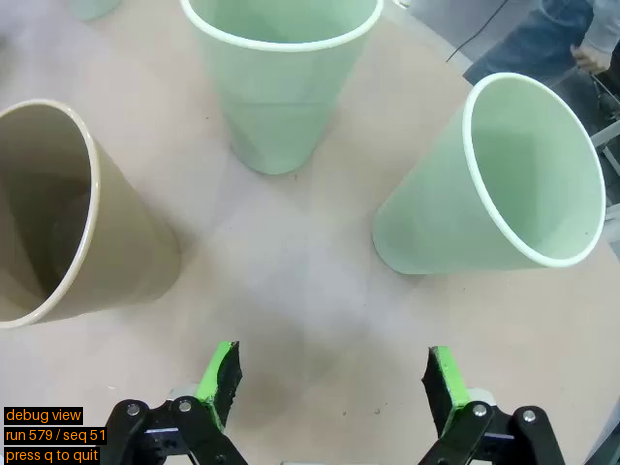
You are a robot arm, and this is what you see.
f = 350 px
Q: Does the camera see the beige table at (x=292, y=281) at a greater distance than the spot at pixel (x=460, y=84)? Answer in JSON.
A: {"result": false}
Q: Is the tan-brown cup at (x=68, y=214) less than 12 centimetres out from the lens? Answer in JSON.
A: {"result": false}
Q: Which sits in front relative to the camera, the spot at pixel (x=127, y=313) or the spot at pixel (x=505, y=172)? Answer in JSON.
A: {"result": "spot at pixel (x=505, y=172)"}
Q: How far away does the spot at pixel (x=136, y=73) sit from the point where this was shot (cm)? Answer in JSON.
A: {"result_cm": 26.7}
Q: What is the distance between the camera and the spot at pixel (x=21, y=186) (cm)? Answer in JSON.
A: {"result_cm": 13.1}
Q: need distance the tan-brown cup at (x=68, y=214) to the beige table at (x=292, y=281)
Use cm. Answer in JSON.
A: {"result_cm": 19.3}
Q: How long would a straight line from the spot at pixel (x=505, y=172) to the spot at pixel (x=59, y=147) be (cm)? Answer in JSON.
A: {"result_cm": 23.6}
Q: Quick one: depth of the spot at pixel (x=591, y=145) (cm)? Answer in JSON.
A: {"result_cm": 12.5}
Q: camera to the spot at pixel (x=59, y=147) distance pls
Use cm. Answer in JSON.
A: {"result_cm": 12.7}
